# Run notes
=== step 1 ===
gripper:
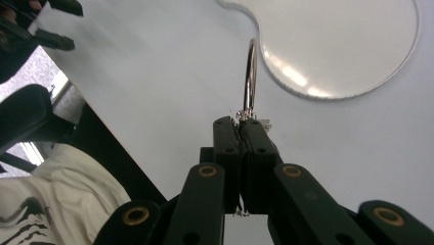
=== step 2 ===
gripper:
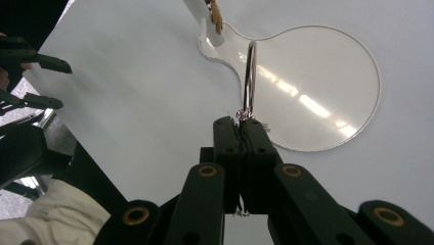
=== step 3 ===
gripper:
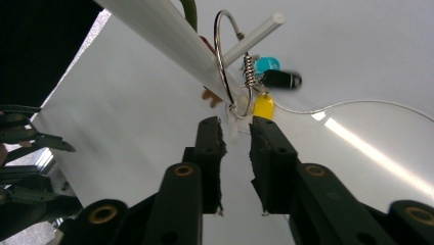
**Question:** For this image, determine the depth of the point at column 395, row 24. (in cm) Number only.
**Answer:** 23.7

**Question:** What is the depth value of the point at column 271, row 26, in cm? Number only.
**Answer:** 11.6

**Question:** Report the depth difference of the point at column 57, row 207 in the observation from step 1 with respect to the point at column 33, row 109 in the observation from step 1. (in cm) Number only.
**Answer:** -6.0

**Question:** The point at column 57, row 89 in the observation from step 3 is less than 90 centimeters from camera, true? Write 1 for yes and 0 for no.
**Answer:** 1

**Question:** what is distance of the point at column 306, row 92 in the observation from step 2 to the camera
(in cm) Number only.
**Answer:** 28.8

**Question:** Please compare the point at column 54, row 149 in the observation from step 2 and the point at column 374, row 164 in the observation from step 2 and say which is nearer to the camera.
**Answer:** point at column 374, row 164 in the observation from step 2

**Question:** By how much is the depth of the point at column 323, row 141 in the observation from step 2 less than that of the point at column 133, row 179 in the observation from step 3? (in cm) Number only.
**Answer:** 5.0

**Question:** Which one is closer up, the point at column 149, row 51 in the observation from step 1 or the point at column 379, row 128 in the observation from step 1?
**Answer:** point at column 379, row 128 in the observation from step 1

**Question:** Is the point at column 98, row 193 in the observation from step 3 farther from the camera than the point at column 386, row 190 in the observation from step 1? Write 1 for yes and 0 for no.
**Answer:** 1

